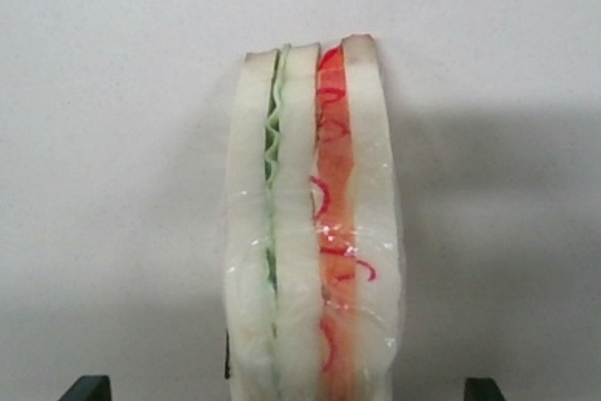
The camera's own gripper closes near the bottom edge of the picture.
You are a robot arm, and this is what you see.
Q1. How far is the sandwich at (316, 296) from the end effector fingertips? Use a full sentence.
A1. The straight-line distance between the gripper tips and the sandwich at (316, 296) is 2.6 cm.

